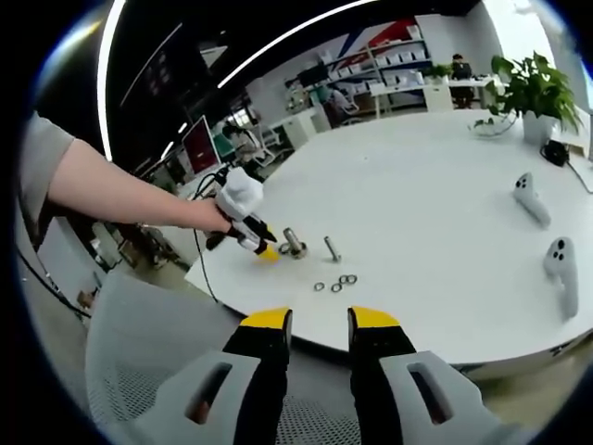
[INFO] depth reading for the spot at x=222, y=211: 33.5 cm
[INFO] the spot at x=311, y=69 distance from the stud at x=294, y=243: 423.5 cm
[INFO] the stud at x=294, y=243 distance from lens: 39.1 cm
